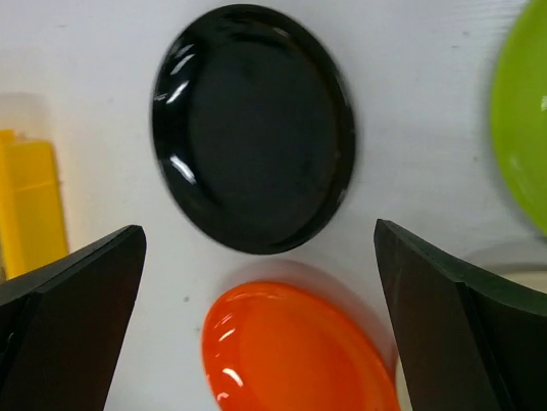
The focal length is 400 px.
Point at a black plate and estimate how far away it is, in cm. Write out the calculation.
Position in the image: (252, 116)
Edges: (253, 5), (253, 253)
Size in pixels = 253 - 5 = 248 px
Actual size ≈ 15.0 cm
Distance = focal length × actual size / size in pixels = 400 × 15.0 / 248 = 24.2 cm
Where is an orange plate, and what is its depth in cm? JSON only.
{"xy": [286, 358], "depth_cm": 28.2}
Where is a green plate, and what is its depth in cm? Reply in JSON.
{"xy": [544, 104], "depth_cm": 17.1}
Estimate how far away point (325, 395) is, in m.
0.269
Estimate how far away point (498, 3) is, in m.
0.178
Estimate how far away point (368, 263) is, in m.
0.238
